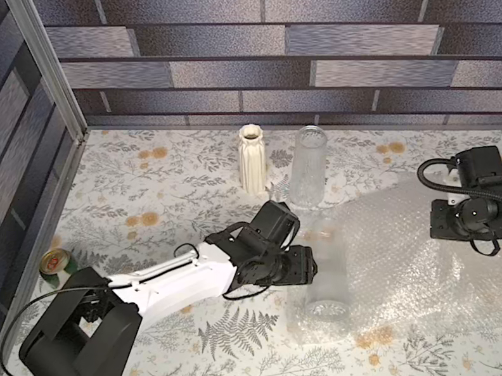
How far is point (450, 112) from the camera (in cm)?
125.1
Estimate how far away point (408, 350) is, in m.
0.87
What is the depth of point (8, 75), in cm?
96.5
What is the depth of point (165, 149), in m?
1.20
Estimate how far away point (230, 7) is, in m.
1.01
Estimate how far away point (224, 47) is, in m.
1.09
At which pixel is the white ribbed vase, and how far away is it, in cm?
(251, 136), 98.7 cm
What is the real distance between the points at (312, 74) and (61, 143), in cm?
67.8
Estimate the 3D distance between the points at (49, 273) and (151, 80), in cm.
52.7
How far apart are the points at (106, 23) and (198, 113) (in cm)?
32.2
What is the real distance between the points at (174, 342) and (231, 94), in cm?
62.0
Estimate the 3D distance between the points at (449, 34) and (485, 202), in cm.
58.1
